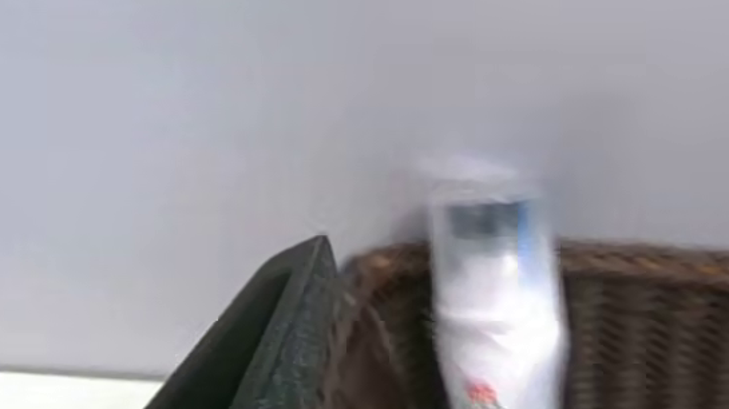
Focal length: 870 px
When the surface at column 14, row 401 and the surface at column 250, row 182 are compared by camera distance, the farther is the surface at column 14, row 401.
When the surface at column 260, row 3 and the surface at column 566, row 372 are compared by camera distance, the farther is the surface at column 566, row 372.
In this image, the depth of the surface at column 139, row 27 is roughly 29.5 centimetres.
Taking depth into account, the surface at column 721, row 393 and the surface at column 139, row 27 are 25.2 centimetres apart.
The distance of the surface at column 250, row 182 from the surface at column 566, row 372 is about 14.1 centimetres.
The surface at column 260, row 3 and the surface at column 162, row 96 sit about 5.5 centimetres from each other.
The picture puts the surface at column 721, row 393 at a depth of 32.9 centimetres.
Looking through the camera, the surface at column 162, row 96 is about 31.3 centimetres away.
